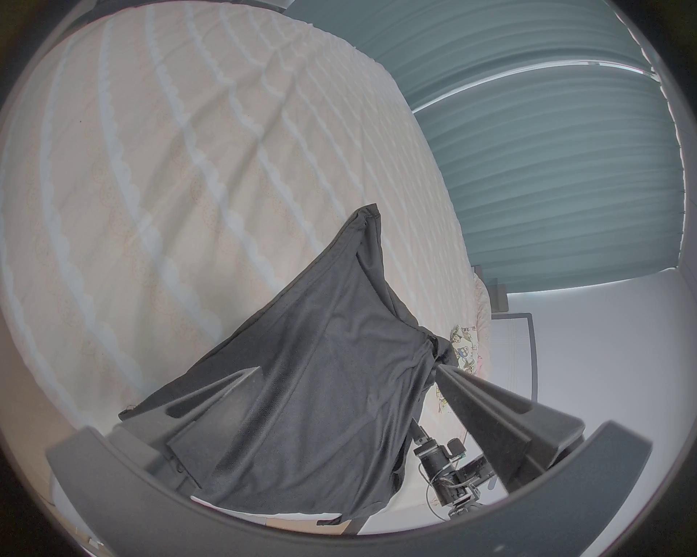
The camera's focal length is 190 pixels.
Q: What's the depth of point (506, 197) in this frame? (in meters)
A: Approximately 1.078 m.
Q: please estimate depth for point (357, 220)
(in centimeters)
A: It's about 28.9 cm away.
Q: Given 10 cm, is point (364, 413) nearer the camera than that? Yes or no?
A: No.
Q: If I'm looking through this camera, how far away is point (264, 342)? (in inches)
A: 6.7 in from the camera.
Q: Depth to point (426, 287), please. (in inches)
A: Maybe 19.5 in.
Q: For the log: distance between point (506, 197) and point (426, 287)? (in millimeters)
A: Somewhere around 1292 mm.
